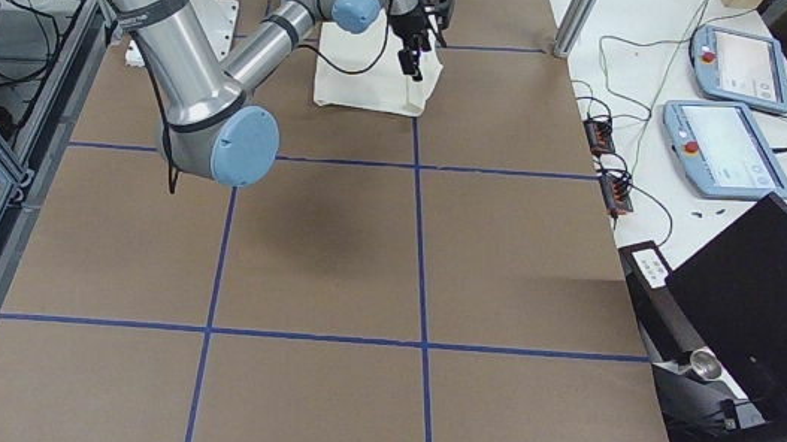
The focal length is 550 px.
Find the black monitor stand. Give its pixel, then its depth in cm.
(717, 327), 93.1 cm
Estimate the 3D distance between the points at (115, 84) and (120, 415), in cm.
79.4
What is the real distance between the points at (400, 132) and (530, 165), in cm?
30.0
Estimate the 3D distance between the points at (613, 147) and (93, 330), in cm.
126.3
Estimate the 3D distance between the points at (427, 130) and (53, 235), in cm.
85.3
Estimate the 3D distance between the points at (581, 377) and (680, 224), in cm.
53.3
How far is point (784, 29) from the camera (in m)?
1.92
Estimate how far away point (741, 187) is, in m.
1.29
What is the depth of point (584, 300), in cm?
105.6
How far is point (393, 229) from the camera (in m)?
1.15
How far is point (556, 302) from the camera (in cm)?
105.6
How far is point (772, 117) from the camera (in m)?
1.46
